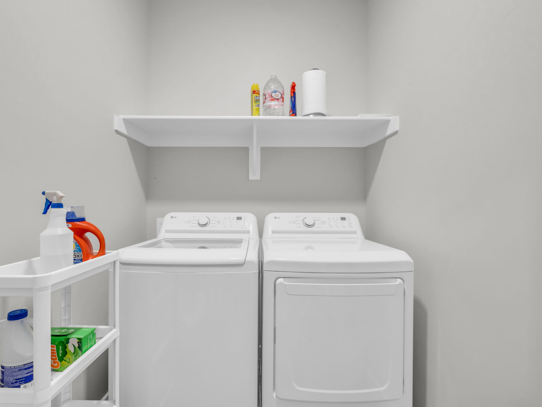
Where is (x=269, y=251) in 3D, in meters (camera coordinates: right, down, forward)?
(-0.01, 0.19, 1.17)

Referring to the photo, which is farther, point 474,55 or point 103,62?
point 103,62

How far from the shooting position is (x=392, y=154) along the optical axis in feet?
5.15

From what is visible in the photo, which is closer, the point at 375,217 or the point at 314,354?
the point at 314,354

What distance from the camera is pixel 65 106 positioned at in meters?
1.08

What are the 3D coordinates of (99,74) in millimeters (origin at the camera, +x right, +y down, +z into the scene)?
(-767, -572, 1289)

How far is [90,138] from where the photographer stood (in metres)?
1.24

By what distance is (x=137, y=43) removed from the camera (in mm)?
1683

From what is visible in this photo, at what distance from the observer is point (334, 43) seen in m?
1.90

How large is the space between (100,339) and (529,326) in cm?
125

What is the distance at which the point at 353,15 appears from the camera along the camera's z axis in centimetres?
190

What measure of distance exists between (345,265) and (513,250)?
0.49 metres

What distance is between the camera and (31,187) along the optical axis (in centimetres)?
92

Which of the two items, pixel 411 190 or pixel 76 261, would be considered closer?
pixel 76 261

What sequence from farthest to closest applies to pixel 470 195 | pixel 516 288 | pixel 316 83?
1. pixel 316 83
2. pixel 470 195
3. pixel 516 288

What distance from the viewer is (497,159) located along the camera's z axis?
0.94 m

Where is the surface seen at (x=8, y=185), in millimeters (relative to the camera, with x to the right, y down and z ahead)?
(-770, -53, 838)

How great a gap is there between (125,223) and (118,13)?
42.0 inches

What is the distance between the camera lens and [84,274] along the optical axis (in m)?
0.80

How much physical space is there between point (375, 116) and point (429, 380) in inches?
48.0

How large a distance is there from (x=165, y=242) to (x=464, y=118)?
140cm

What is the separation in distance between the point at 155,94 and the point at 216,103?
0.40 meters

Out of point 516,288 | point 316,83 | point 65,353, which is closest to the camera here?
point 65,353
